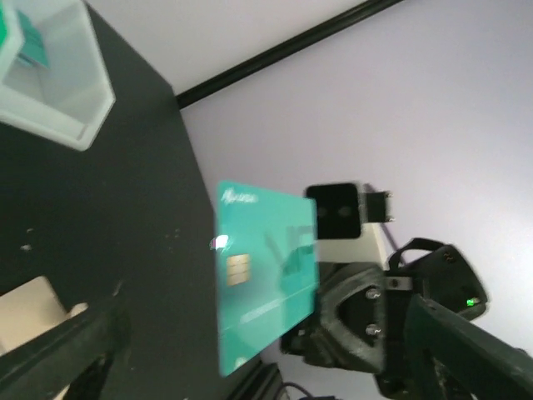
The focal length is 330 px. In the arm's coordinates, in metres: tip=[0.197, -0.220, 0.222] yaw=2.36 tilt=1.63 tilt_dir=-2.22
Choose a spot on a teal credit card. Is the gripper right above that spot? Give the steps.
Teal credit card: pixel (267, 272)
Going straight down, the gripper lands at: (248, 323)
Error right in the image ~ -0.003 m
Error up in the image ~ 0.019 m
Image right, in the arm's axes = (cos(yaw), sin(yaw)) = (cos(2.36), sin(2.36)) = (-0.710, 0.704)
Image up, in the arm's axes = (-sin(yaw), cos(yaw)) = (-0.704, -0.710)
Move = error right * image right + error up * image up = -0.003 * (-0.710, 0.704) + 0.019 * (-0.704, -0.710) = (-0.011, -0.016) m
New position = tip + move = (0.197, -0.220) + (-0.011, -0.016) = (0.186, -0.236) m
Length of the move = sqrt((-0.011)**2 + (-0.016)**2) = 0.019 m
Lined up (within 0.02 m)? 0.019 < 0.02, so yes
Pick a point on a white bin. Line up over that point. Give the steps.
White bin: pixel (62, 102)
Going straight down, the gripper lands at: (248, 323)
Error right in the image ~ -0.154 m
Error up in the image ~ 0.295 m
Image right, in the arm's axes = (cos(yaw), sin(yaw)) = (cos(2.36), sin(2.36)) = (-0.710, 0.704)
Image up, in the arm's axes = (-sin(yaw), cos(yaw)) = (-0.704, -0.710)
Move = error right * image right + error up * image up = -0.154 * (-0.710, 0.704) + 0.295 * (-0.704, -0.710) = (-0.098, -0.318) m
New position = tip + move = (0.197, -0.220) + (-0.098, -0.318) = (0.099, -0.538) m
Length of the move = sqrt((-0.098)**2 + (-0.318)**2) = 0.333 m
Lined up already (within 0.02 m)? 0.333 >= 0.02, so no
